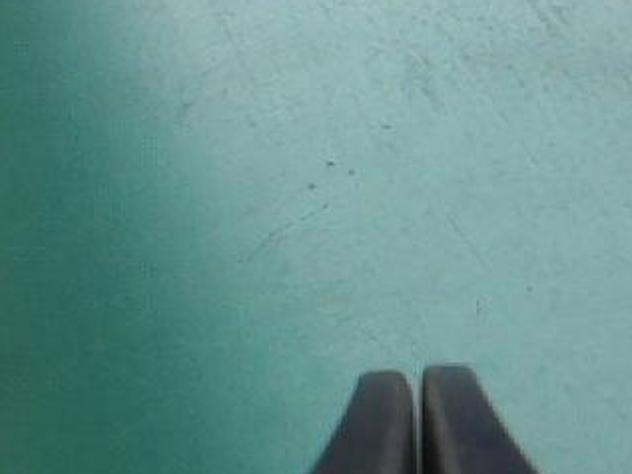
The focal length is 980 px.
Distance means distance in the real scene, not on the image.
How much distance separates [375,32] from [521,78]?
73 millimetres

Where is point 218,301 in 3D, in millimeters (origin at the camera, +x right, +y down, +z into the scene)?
(-35, 23, 360)

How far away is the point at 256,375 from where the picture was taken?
0.337 m

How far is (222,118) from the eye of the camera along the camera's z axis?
16.60 inches

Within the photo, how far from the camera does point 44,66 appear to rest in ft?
1.511

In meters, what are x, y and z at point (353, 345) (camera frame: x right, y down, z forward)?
(0.013, 0.037, 0.339)

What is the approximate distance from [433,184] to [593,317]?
0.085 meters

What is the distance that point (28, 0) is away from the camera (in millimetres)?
496

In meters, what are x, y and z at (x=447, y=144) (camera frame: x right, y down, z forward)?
(0.053, -0.037, 0.393)

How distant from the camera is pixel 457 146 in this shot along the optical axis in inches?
15.41

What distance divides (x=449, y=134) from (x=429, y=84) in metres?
0.032

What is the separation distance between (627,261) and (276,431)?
135 millimetres

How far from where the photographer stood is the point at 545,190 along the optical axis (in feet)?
1.214

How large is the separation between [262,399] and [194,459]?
2.8 cm

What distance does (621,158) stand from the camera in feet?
1.229

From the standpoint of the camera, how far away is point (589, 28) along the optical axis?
42.6 cm

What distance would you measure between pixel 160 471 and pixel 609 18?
0.884ft

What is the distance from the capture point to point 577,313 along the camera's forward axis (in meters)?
0.333
